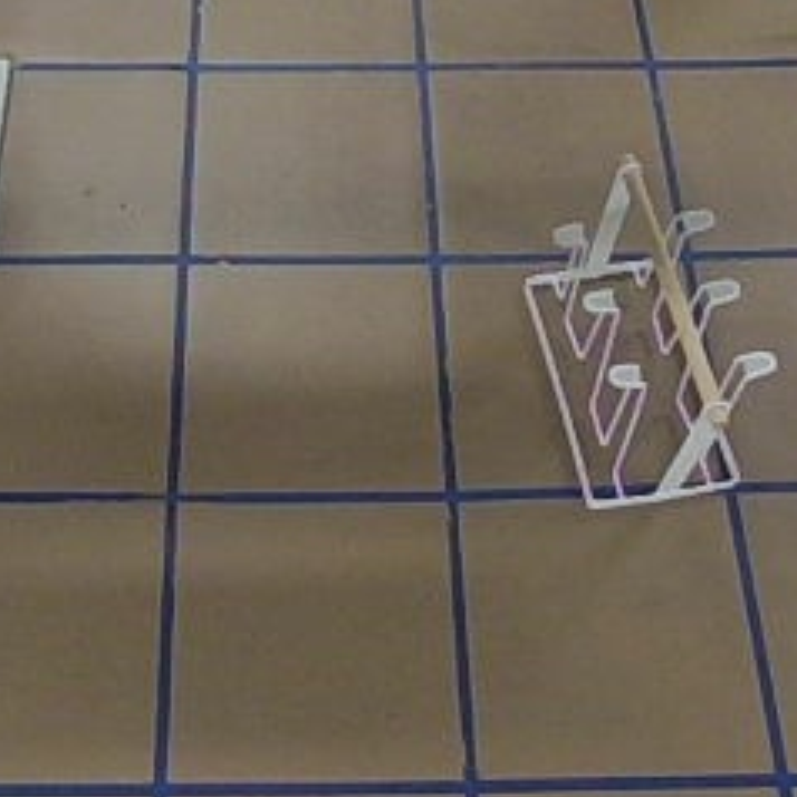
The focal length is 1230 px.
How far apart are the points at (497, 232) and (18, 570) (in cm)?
54.3
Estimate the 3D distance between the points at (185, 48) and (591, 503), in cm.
63.3
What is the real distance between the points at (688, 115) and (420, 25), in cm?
29.5
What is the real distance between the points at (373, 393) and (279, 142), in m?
0.30
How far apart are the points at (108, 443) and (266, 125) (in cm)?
37.9
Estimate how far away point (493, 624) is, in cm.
100.6
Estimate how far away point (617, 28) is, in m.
1.32
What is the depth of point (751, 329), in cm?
114.0
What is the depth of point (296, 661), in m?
0.99
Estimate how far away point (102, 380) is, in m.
1.12
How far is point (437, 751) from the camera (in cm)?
95.6
